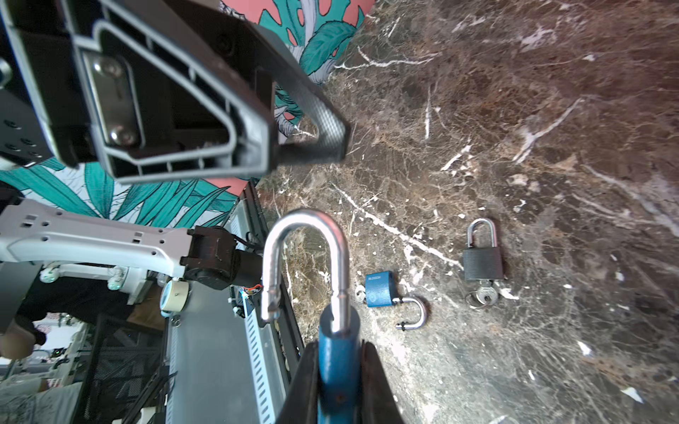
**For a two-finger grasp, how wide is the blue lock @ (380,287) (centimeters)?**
3.7

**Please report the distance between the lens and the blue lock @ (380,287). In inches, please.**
11.1

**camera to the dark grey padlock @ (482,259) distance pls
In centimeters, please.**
22.1

